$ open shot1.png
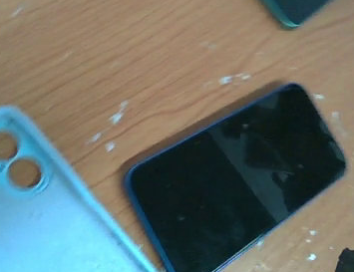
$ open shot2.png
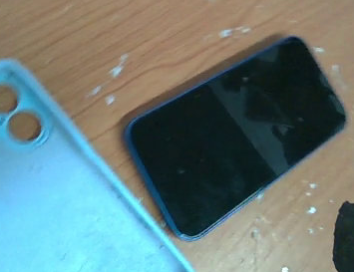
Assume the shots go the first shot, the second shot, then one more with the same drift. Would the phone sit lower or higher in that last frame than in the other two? Higher
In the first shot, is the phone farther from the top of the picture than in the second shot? Yes
